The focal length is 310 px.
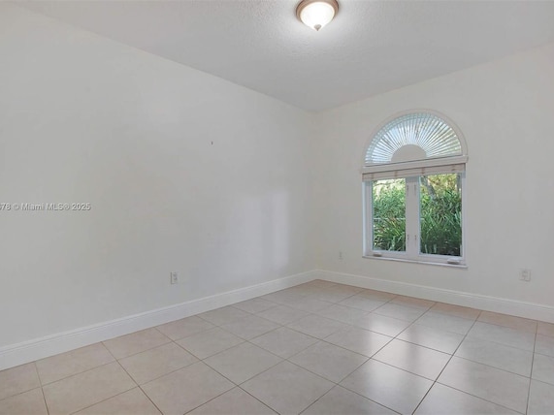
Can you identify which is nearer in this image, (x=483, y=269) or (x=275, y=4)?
(x=275, y=4)

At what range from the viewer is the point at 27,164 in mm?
2363

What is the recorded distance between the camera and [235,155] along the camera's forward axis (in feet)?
12.3

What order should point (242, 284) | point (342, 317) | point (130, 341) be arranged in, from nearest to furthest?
point (130, 341) → point (342, 317) → point (242, 284)

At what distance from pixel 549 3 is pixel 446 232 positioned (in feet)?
7.58

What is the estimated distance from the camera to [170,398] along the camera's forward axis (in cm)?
190

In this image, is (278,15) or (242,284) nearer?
(278,15)

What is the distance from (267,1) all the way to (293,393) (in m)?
2.74

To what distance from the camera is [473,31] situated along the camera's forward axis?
270cm

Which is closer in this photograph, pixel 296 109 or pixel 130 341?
pixel 130 341

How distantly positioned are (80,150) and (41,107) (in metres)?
0.41

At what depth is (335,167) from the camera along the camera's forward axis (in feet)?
15.2

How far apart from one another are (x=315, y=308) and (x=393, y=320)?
0.81 m

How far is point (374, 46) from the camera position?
2.92m

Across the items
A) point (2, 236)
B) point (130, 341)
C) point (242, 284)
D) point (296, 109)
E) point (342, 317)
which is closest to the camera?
point (2, 236)

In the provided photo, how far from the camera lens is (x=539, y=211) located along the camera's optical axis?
9.87 ft

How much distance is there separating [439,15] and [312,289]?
130 inches

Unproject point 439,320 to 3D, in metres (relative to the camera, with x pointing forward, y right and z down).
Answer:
(3.04, 1.59, 1.11)

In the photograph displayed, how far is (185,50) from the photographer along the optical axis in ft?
9.82

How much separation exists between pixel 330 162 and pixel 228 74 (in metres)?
2.00

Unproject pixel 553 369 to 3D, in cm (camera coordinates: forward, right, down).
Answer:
(214, 191, 112)

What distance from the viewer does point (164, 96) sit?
10.3 ft

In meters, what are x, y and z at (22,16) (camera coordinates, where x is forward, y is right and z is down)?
(2.36, -1.94, -1.46)
